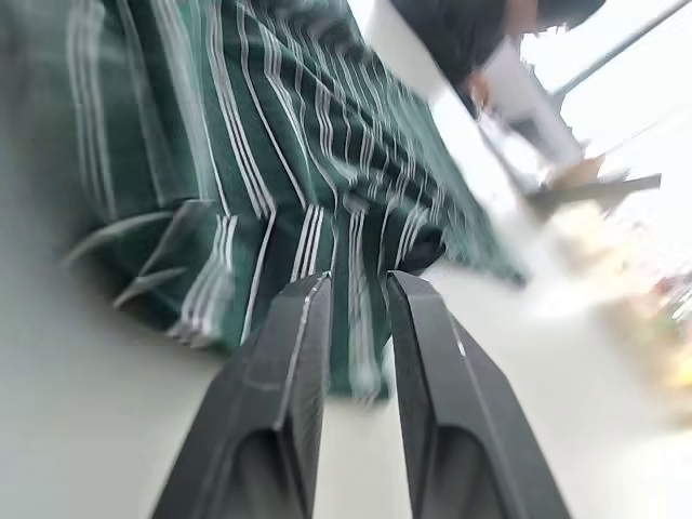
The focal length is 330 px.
Query: How far does the camera sit from point [425, 364], in metres?
Result: Seen from the camera, point [425, 364] lies at a depth of 0.062 m.
Query: How far does the camera sit from point [250, 144], in metres?
Result: The distance between the lens and point [250, 144] is 0.182 m.
Query: Now find how far point [35, 172] is from point [456, 205]. Answer in metres.
Result: The straight-line distance between point [456, 205] and point [35, 172] is 0.358 m.
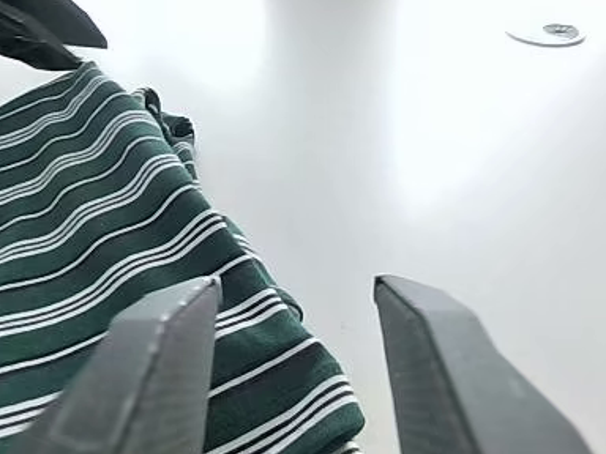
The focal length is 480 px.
Query: How far does the camera sit from point [60, 41], in metres?
Result: Seen from the camera, point [60, 41] lies at a depth of 0.331 m.
Query: How far does the camera sit from point [327, 259], in metres?
Result: The distance between the lens and point [327, 259] is 0.227 m.
Query: Now find how far point [115, 205] is from point [351, 210]. Answer in metres.
Result: The straight-line distance between point [351, 210] and point [115, 205] is 0.117 m.
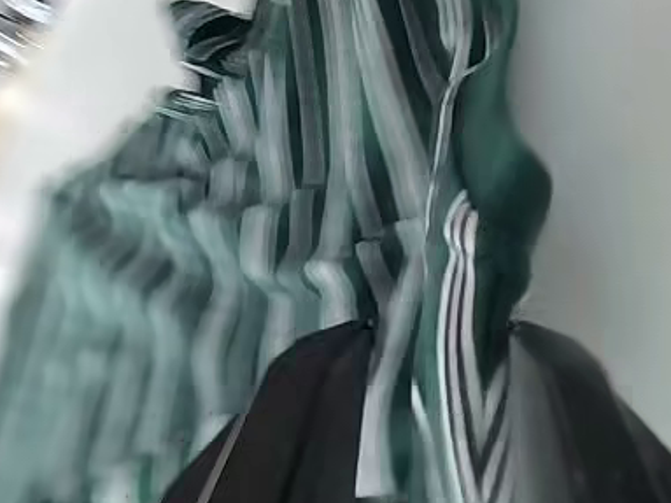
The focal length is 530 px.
Query: How far does the camera sit from point [480, 502], in metres?
Result: Seen from the camera, point [480, 502] lies at a depth of 0.088 m.
Query: How far does the camera sit from point [261, 130], in metres?
Result: The distance between the lens and point [261, 130] is 0.225 m.
Query: Now find how far point [480, 502] is from point [281, 20]. Answer in metres.
Result: The straight-line distance between point [281, 20] and point [480, 502] is 0.215 m.
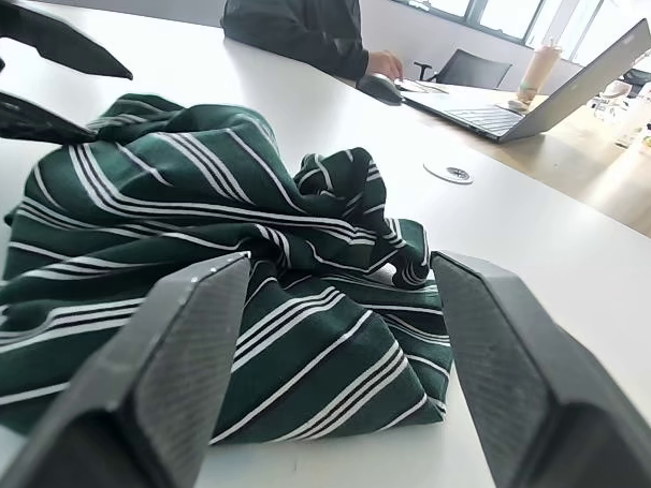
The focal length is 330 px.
Query: How far does the camera sit from point [285, 191], in metres?
Result: Seen from the camera, point [285, 191] lies at a depth of 0.166 m.
Query: How far does the camera sit from point [191, 352], in metres?
Result: The distance between the lens and point [191, 352] is 0.067 m.
Query: Now find how far point [367, 378] is from point [202, 342]. Answer in metres.
Result: The straight-line distance between point [202, 342] and point [367, 378] is 0.087 m.
